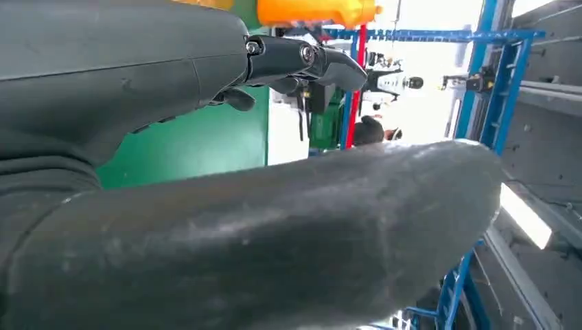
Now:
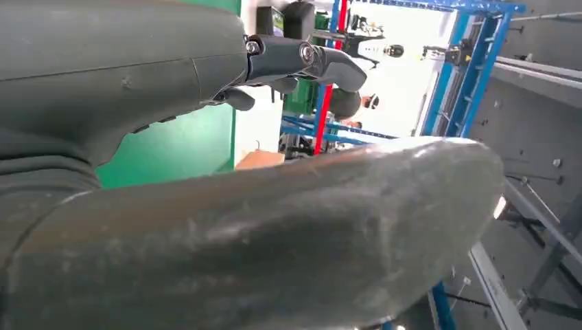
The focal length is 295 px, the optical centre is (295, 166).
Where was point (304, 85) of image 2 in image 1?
[327, 121]
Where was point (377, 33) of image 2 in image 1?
[395, 67]
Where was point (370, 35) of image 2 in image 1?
[388, 69]
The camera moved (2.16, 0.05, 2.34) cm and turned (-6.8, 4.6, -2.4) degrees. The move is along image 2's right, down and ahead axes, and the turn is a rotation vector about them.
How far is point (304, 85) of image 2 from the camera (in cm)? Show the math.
In image 1: (327, 121)
Lens distortion: small
Without the rotation = (327, 121) rotated by (6.8, -4.6, 2.4) degrees = (306, 86)
Disparity in x = 306 - 304 = 2 px, too small to triangulate
Estimated depth ≈ 244.6 cm
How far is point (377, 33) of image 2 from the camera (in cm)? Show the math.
In image 1: (395, 67)
Lens distortion: small
Without the rotation = (395, 67) rotated by (6.8, -4.6, 2.4) degrees = (378, 33)
Disparity in x = 378 - 377 = 1 px, too small to triangulate
Estimated depth ≈ 359.8 cm
